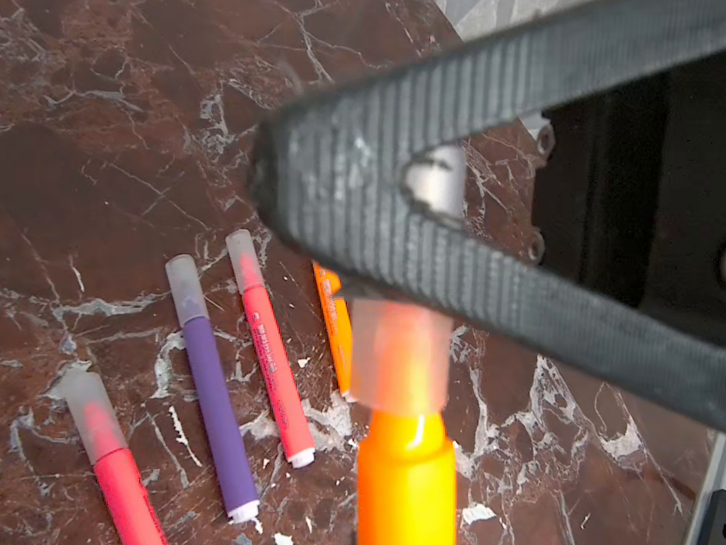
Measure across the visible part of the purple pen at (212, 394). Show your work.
Actual size ~ 13.7 cm
Opposite edges: (175, 257), (247, 521)
Apparent size = sqrt((247 - 175)**2 + (521 - 257)**2) = 274 px
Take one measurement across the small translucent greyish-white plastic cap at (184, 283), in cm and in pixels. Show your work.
Actual size ~ 3.5 cm
Opposite edges: (177, 257), (194, 318)
Apparent size = sqrt((194 - 177)**2 + (318 - 257)**2) = 63 px
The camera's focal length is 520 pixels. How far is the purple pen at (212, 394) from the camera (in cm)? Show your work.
Distance = focal length * actual size / apparent size = 520 * 13.7 / 274 = 26.0 cm
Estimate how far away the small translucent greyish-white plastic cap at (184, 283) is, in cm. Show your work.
Distance = focal length * actual size / apparent size = 520 * 3.5 / 63 = 28.9 cm
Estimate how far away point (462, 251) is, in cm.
6.5
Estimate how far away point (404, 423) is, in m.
0.069
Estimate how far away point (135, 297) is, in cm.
28.0
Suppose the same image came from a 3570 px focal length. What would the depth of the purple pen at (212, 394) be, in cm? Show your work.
Distance = focal length * actual size / apparent size = 3570 * 13.7 / 274 = 178.5 cm
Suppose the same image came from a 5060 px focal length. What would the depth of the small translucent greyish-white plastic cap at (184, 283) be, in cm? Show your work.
Distance = focal length * actual size / apparent size = 5060 * 3.5 / 63 = 281.1 cm
